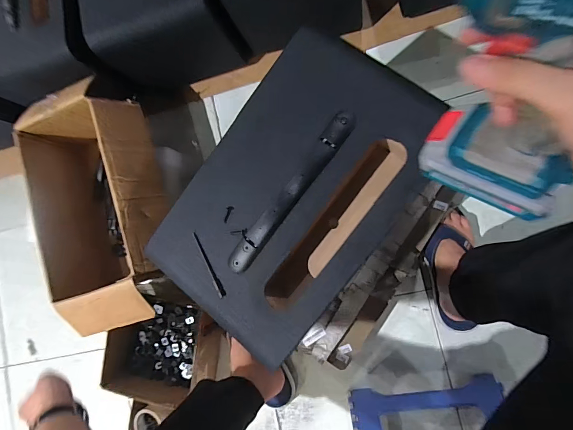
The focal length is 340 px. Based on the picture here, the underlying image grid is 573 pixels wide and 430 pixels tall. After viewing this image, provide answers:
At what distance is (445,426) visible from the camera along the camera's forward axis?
0.73 meters

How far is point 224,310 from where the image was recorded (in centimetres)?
47.1

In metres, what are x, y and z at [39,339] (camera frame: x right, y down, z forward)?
(-0.759, 0.383, 1.048)

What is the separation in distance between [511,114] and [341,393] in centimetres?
73.9

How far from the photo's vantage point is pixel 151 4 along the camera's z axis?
66.4cm

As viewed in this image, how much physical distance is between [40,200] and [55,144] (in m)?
0.14

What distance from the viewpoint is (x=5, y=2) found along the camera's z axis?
0.71 meters

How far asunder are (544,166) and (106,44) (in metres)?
0.78

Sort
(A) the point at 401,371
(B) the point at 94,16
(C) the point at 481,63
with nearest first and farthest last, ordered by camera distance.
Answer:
1. (C) the point at 481,63
2. (B) the point at 94,16
3. (A) the point at 401,371

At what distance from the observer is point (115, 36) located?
689mm

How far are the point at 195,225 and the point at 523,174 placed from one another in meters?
0.38

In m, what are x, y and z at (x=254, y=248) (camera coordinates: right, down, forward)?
(-0.043, 0.045, 0.455)

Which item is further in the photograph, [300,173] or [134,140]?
[134,140]

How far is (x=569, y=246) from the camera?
14.16 inches

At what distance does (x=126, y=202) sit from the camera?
26.77 inches

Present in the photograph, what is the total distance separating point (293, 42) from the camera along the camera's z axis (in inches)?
17.64

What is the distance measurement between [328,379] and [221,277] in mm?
482

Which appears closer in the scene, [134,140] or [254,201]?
[254,201]

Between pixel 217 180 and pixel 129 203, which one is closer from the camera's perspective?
pixel 217 180

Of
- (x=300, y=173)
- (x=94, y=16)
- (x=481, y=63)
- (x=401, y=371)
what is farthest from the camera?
(x=401, y=371)

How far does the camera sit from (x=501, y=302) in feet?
1.65

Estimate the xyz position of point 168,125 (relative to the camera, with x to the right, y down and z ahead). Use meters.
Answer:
(-0.321, -0.242, 0.924)

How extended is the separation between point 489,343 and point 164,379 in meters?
0.74
